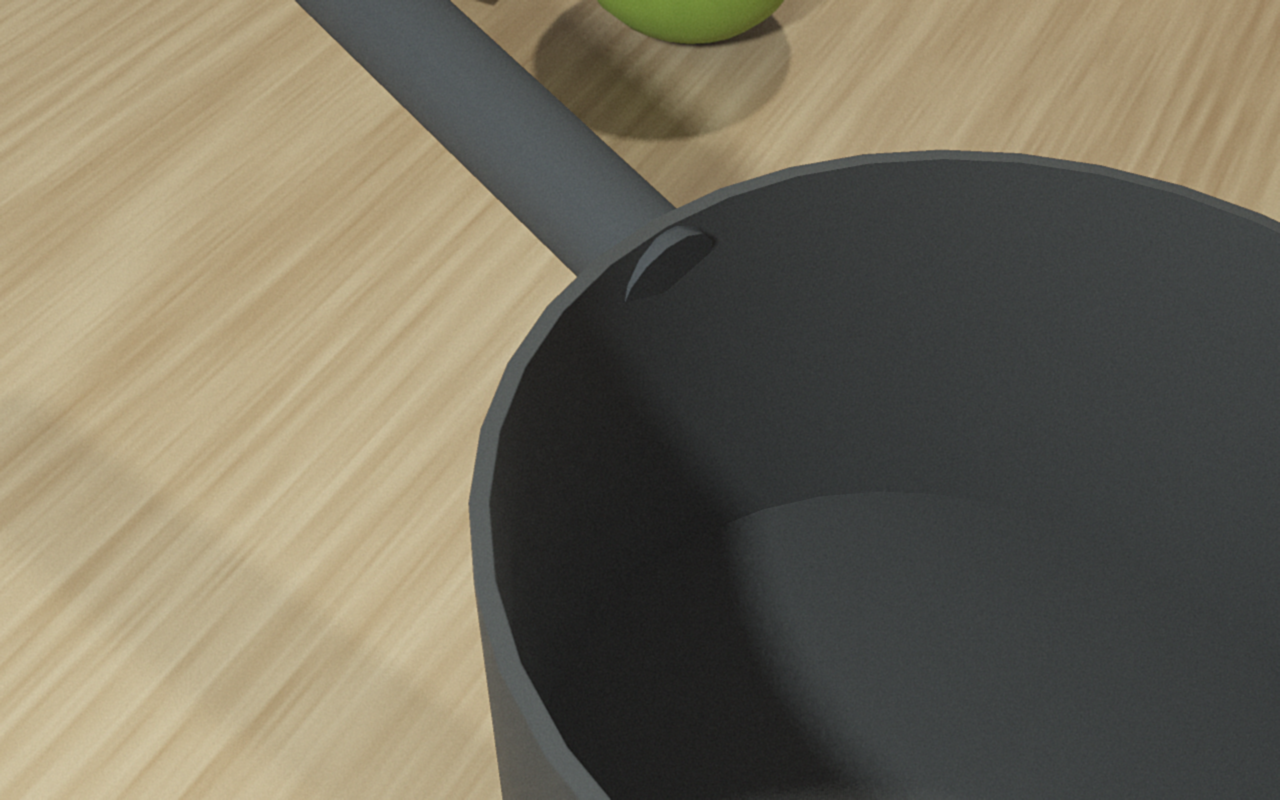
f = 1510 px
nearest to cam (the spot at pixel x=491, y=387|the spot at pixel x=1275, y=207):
spot at pixel x=491, y=387
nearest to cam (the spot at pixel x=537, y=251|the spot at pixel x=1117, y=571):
spot at pixel x=1117, y=571
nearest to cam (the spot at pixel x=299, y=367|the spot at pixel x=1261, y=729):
spot at pixel x=1261, y=729
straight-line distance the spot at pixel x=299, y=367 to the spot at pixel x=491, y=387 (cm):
4.8
